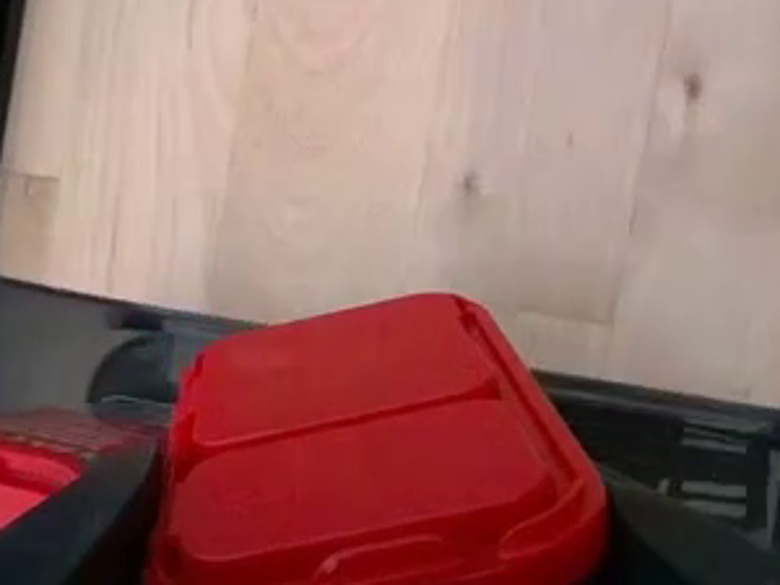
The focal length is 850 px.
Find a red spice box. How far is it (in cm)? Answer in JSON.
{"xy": [365, 500], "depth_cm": 8.2}
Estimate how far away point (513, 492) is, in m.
0.079
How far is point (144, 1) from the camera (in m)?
0.210
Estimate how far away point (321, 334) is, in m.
0.114
